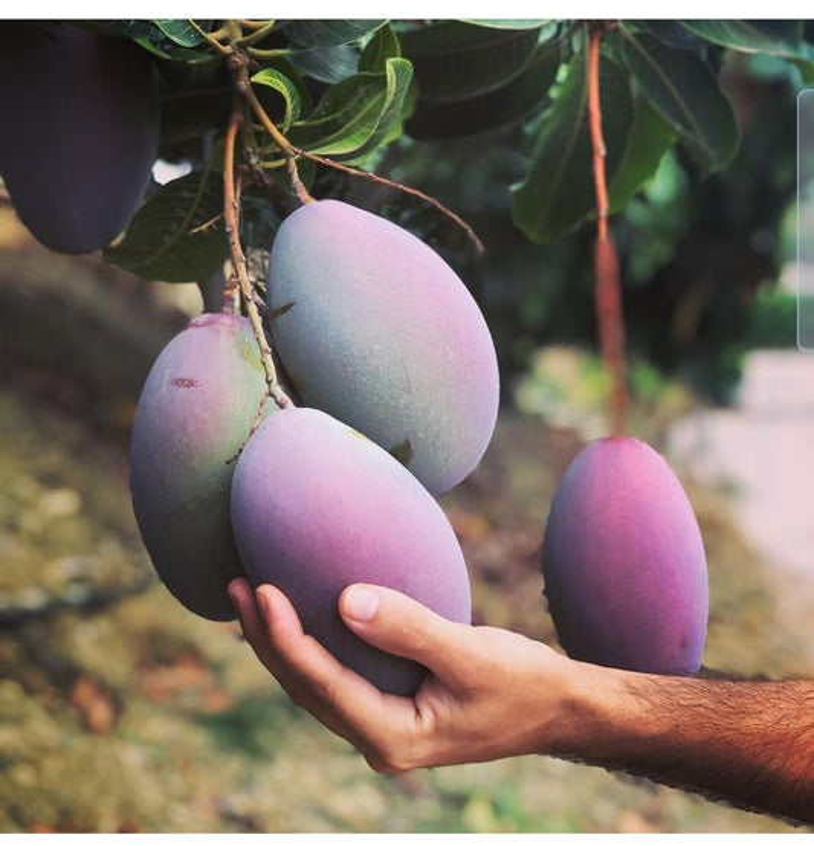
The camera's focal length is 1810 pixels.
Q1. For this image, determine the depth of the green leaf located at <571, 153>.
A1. Approximately 0.752 m

